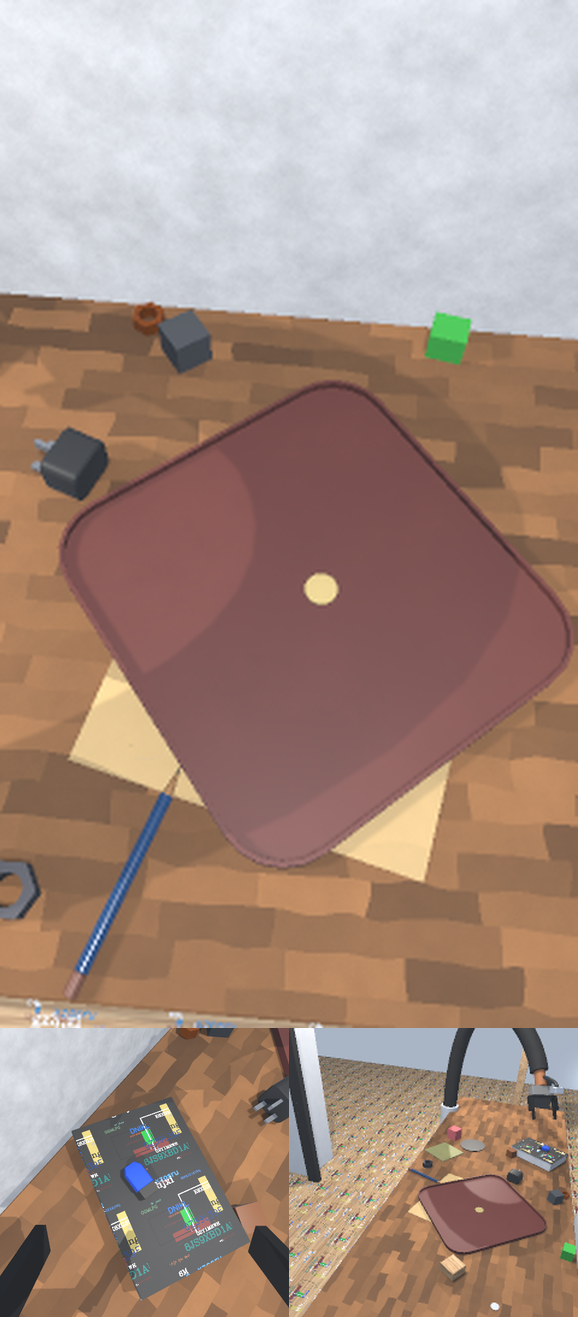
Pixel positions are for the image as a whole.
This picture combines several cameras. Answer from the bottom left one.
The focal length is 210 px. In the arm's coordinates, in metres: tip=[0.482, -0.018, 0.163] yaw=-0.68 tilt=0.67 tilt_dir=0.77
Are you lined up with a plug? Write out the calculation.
Plug: pixel (140, 1180)
Where the gripper would land if lowered vertically: (128, 1234)
Gap right in the picture ~ 0.010 m
Gap up in the picture ~ 0.050 m
Picture right, in the arm's axes = (cos(yaw), sin(yaw)) = (cos(-0.68), sin(-0.68)) = (0.778, -0.629)
Picture up, in the arm's axes = (-sin(yaw), cos(yaw)) = (0.629, 0.778)
Move = gap right * picture right + gap up * picture up = 0.010 * (0.778, -0.629) + 0.050 * (0.629, 0.778) = (0.039, 0.033) m
Goal = tip + move = (0.482, -0.018) + (0.039, 0.033) = (0.521, 0.015) m
Length of the move = sqrt(0.039**2 + 0.033**2) = 0.051 m
Lined up (within 0.02 m)? 0.051 >= 0.02, so no
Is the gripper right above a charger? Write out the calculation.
Charger: pixel (284, 1099)
Where the gripper would land if lowered vertically: (128, 1234)
Gap right in the picture ~ 0.194 m
Gap up in the picture ~ 0.162 m
Picture right, in the arm's axes = (cos(yaw), sin(yaw)) = (cos(-0.68), sin(-0.68)) = (0.778, -0.629)
Picture up, in the arm's axes = (-sin(yaw), cos(yaw)) = (0.629, 0.778)
Move = gap right * picture right + gap up * picture up = 0.194 * (0.778, -0.629) + 0.162 * (0.629, 0.778) = (0.253, 0.004) m
Goal = tip + move = (0.482, -0.018) + (0.253, 0.004) = (0.735, -0.014) m
Length of the move = sqrt(0.253**2 + 0.004**2) = 0.253 m
Lined up (within 0.02 m)? 0.253 >= 0.02, so no
